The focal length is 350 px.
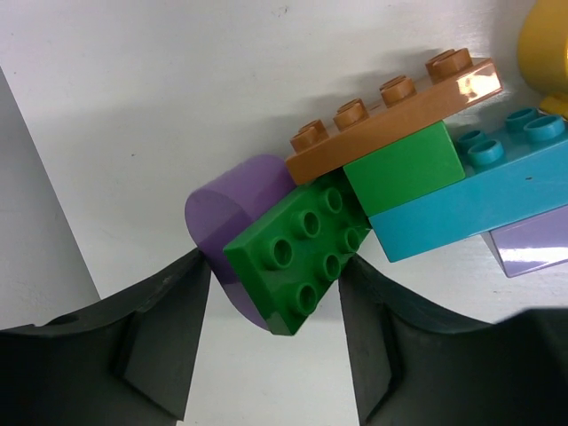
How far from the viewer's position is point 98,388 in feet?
0.208

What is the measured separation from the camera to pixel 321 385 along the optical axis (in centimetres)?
19.5

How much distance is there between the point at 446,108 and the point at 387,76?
3.6cm

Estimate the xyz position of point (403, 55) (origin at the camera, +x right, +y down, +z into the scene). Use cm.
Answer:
(4.0, -5.6, 11.9)

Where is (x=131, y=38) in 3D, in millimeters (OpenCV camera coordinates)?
(-62, -72, 137)

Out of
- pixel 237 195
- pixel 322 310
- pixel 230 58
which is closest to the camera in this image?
pixel 237 195

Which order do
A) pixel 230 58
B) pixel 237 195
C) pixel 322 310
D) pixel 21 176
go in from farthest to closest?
pixel 21 176
pixel 322 310
pixel 230 58
pixel 237 195

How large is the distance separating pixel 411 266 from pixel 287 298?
0.249 feet

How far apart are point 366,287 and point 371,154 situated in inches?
1.53

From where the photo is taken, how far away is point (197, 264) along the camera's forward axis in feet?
0.422

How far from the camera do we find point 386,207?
4.29 inches

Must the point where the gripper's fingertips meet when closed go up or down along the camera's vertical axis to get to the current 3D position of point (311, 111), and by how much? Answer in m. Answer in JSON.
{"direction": "up", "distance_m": 0.057}

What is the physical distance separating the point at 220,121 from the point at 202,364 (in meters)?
0.147

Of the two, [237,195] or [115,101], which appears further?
[115,101]

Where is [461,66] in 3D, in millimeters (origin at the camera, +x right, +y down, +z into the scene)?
(47, -41, 92)

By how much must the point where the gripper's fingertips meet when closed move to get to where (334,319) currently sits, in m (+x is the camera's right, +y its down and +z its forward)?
(0.030, 0.034, 0.024)

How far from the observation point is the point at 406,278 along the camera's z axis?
15.5 centimetres

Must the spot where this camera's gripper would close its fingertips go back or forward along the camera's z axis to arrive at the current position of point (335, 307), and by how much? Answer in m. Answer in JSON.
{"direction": "forward", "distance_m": 0.020}

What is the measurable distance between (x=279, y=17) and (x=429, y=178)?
0.078 metres

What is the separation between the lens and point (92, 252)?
0.192 meters

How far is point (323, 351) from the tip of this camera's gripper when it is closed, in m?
0.070

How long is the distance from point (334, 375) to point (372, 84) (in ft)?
0.491

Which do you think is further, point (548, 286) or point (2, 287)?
point (2, 287)

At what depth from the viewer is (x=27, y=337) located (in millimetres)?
46

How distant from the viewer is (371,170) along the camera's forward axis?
0.105 metres

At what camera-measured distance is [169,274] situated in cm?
11.0

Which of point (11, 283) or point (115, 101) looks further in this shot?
point (11, 283)
